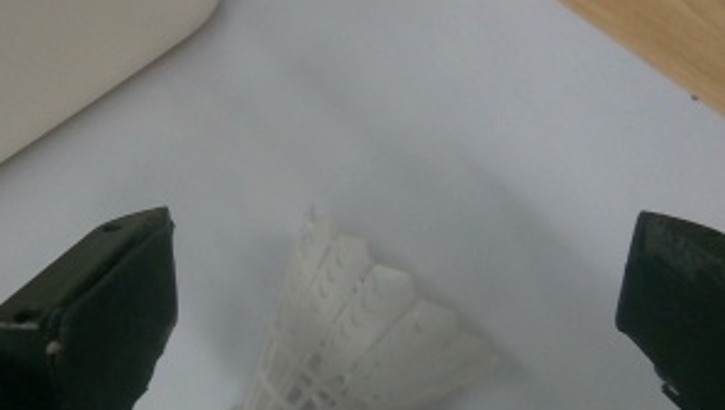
[request] whether the white shuttlecock at pixel (340, 391) is farther from the viewer than point (216, 359)
1: Yes 2: No
[reply] 2
[request] Tell me the distance from the viewpoint to point (403, 52).
1: 47.2 cm 2: 21.7 cm 3: 32.0 cm 4: 69.6 cm
[reply] 2
[request] Which is at a greater distance from the camera, point (130, 37) or point (718, 10)?
1: point (130, 37) 2: point (718, 10)
[reply] 2
